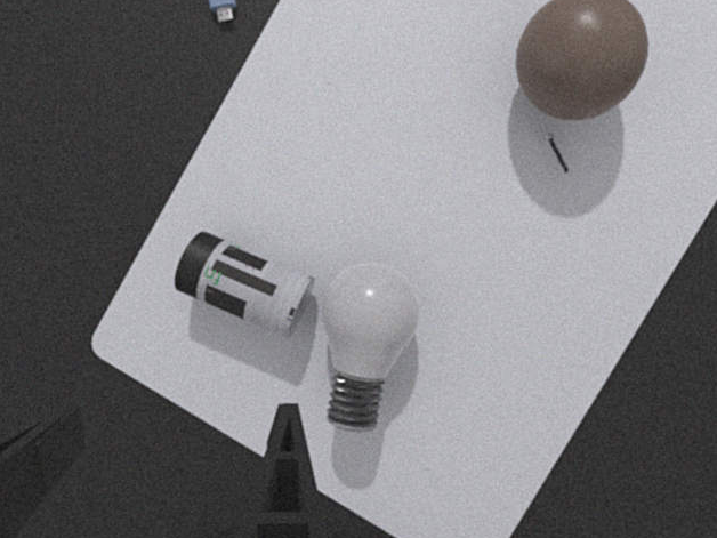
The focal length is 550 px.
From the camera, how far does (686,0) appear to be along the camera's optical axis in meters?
0.28

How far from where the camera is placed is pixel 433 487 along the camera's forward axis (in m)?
0.29

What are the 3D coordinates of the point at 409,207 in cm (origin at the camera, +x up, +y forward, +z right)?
(3.2, 28.8, 2.7)

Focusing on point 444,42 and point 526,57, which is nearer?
point 526,57

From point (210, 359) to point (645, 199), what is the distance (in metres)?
0.24

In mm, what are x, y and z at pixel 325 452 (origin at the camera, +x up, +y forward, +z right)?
(-98, 293, -17)

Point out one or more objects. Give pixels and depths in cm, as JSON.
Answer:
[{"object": "battery", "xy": [243, 283], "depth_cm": 26.1}, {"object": "bolt", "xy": [556, 151], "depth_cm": 27.8}, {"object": "bulb", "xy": [365, 338], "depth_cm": 24.6}, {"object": "plug", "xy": [223, 7], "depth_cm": 28.8}, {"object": "ball", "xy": [581, 55], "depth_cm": 22.7}]

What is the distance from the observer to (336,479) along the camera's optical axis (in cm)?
29.3

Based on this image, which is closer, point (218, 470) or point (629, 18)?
point (629, 18)

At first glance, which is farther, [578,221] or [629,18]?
[578,221]

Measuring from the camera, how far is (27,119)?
30.2 centimetres

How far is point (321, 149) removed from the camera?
11.43 inches

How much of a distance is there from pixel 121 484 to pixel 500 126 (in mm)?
280

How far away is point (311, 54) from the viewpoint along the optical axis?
0.29 m

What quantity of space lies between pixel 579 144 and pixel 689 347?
0.387 feet

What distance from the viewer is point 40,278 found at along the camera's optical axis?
0.30 m

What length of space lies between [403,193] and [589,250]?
100 millimetres

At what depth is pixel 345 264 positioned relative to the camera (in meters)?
0.29
